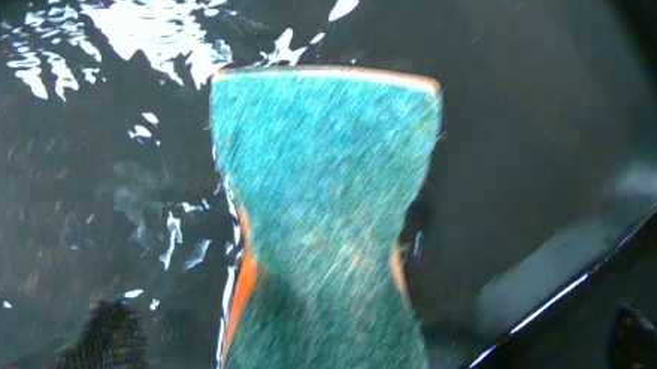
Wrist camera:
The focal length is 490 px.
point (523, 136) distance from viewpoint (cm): 15.2
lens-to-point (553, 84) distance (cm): 15.1
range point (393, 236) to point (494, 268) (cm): 5.6
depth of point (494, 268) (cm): 15.7
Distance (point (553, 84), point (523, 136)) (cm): 2.0
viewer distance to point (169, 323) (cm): 14.5
